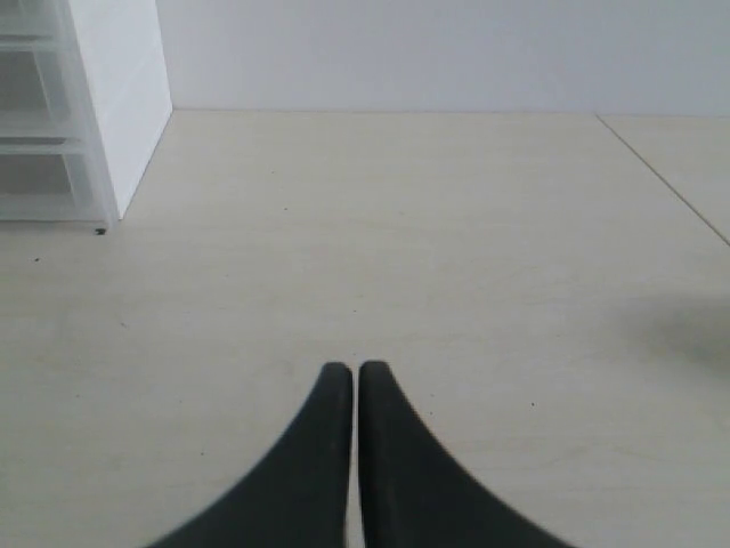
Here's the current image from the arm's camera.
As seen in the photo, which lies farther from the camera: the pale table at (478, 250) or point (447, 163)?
point (447, 163)
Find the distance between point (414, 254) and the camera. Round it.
45 centimeters
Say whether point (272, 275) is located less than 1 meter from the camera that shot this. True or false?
true
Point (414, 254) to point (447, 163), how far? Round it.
16 centimeters
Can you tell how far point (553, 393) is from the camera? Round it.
34 centimeters
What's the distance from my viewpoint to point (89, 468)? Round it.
29 centimeters
